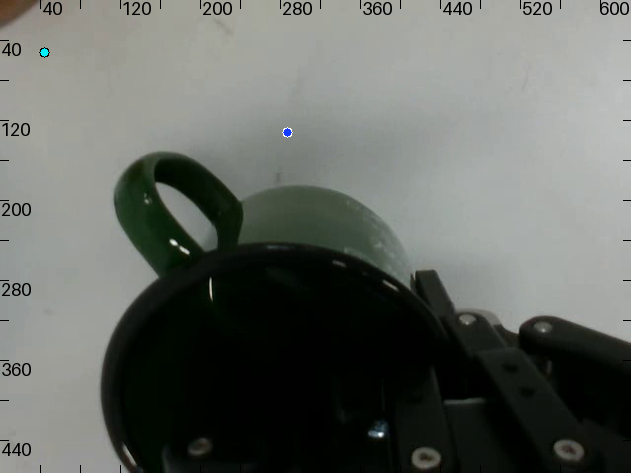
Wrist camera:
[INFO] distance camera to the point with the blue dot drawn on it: 27 centimetres
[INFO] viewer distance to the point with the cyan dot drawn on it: 28 centimetres
